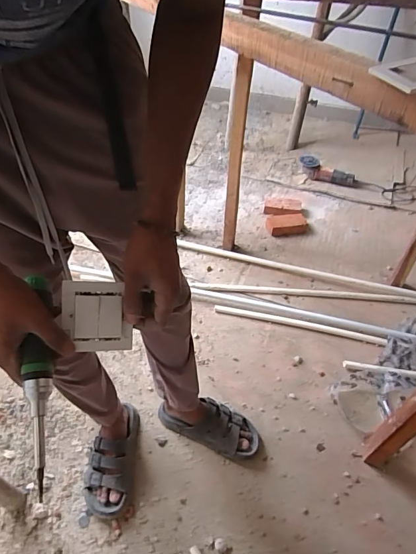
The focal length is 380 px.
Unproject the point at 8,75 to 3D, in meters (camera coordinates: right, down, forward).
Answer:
(-0.220, -0.222, 0.414)

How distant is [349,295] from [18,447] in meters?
1.13

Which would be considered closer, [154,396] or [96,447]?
[96,447]

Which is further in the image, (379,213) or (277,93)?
(277,93)

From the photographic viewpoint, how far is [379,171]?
193.2cm

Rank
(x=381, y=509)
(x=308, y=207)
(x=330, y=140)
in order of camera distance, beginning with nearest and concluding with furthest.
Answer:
(x=381, y=509)
(x=308, y=207)
(x=330, y=140)

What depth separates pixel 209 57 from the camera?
423mm

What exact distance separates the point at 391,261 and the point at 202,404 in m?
0.95

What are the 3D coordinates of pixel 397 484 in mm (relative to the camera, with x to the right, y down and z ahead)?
(464, 511, 965)

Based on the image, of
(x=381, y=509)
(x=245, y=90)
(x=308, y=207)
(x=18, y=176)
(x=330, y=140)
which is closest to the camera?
(x=18, y=176)

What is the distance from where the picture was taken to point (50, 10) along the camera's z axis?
0.951ft

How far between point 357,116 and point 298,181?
0.64 metres

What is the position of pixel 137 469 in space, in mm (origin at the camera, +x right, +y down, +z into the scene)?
(-177, 482, 947)

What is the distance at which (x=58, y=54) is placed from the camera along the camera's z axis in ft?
1.39

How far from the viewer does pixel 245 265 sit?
1.47 m

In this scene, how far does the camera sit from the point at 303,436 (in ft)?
3.40

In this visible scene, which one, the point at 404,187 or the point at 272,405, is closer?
the point at 272,405

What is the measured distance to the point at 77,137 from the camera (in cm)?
48.8

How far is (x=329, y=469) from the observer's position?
3.205 ft

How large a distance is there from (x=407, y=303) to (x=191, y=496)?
939mm

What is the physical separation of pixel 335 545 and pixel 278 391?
375 mm

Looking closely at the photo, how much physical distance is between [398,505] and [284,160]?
1.56 m

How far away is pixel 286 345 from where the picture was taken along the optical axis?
1.23m
